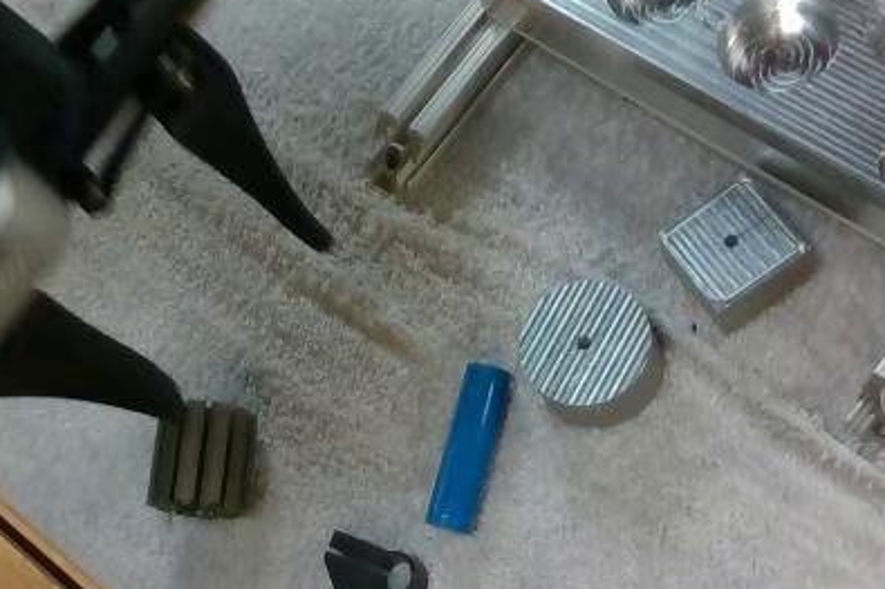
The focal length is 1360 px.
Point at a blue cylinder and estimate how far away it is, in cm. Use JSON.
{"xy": [482, 401], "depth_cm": 52.3}
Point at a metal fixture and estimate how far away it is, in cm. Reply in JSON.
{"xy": [738, 256], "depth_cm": 49.4}
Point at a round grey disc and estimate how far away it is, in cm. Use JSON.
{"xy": [588, 337], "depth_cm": 50.4}
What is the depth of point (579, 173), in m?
0.558
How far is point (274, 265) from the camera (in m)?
0.593
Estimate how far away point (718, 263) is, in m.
0.495
